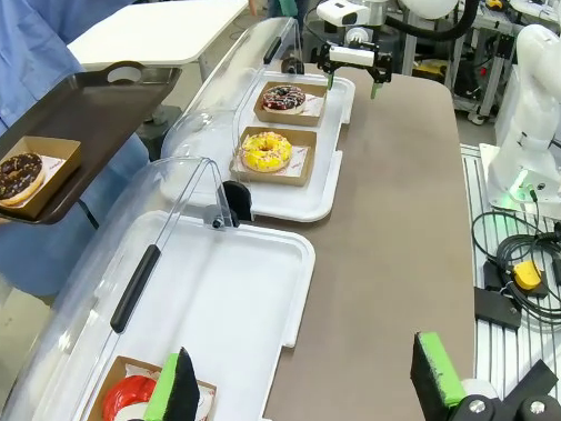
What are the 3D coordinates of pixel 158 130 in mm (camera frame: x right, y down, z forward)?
(-544, -363, 1725)

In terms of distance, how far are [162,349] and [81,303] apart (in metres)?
0.176

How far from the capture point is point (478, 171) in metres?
0.955

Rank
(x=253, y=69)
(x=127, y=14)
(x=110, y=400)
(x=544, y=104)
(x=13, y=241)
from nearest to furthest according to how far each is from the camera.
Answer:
(x=110, y=400)
(x=13, y=241)
(x=253, y=69)
(x=544, y=104)
(x=127, y=14)

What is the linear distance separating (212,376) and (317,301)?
181 mm

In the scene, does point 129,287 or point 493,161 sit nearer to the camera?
point 129,287

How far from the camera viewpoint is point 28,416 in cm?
28.2

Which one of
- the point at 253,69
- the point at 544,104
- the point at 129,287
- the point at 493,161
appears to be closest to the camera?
the point at 129,287

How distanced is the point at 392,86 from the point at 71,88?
29.01 inches

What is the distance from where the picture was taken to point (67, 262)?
0.609 m

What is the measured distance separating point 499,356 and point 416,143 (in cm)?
45.2

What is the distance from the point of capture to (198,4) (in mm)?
1479

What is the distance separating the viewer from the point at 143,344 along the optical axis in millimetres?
508

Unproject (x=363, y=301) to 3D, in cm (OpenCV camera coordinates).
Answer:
(12.0, 13.0, 55.9)

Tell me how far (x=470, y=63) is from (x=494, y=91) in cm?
24.5

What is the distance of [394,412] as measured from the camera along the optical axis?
1.473ft

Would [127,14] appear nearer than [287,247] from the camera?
No

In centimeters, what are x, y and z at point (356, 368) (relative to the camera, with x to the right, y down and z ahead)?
(10.0, 20.5, 49.2)

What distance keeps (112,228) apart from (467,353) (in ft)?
1.620

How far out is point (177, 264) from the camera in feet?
1.968

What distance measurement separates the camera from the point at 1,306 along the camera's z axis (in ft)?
4.985

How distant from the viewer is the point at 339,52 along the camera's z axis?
0.640 metres

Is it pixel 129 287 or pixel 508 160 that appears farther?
pixel 508 160
